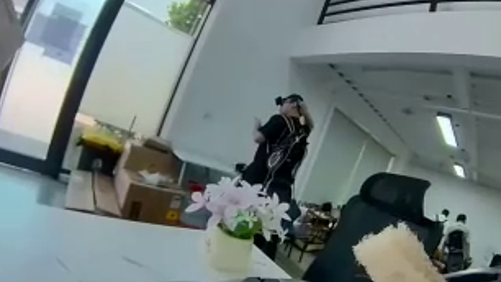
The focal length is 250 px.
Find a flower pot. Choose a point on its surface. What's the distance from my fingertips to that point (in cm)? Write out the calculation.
Where the fingertips would meet: pixel (274, 271), depth ≈ 11.0 cm
Flower pot: pixel (230, 253), depth ≈ 51.0 cm
Ahead = object depth - fingertip depth = 51.0 - 11.0 = 40.0 cm
Right of the fingertips ≈ -6.8 cm
Down from the fingertips ≈ 15.3 cm
Straight-line distance = √(ahead² + right² + down²) = √(40.0² + (-6.8)² + 15.3²) = 43.4 cm
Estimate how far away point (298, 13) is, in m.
3.023
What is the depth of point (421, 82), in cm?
277.8
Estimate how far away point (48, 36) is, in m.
1.790
